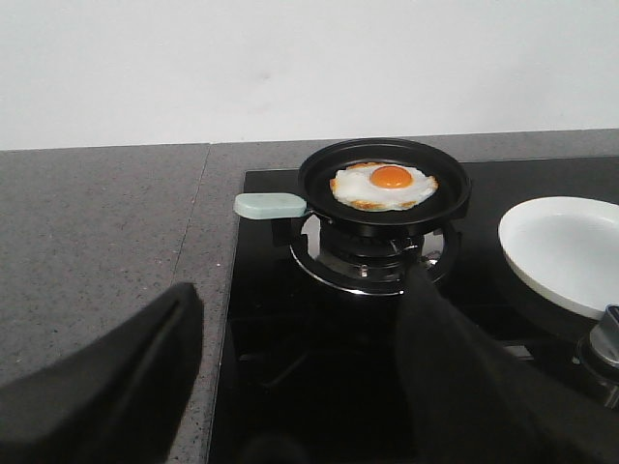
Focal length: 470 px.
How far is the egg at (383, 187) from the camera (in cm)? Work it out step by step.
True size ~ 10.5 cm
Edge pixels: (331, 187), (437, 187)
Size in pixels = 437 - 331 = 106 px
Distance from the camera = focal length * true size / size in pixels = 470 * 10.5 / 106 = 46.6 cm
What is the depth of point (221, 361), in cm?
39.3
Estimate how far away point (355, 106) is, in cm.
72.3
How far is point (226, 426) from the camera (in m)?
0.344
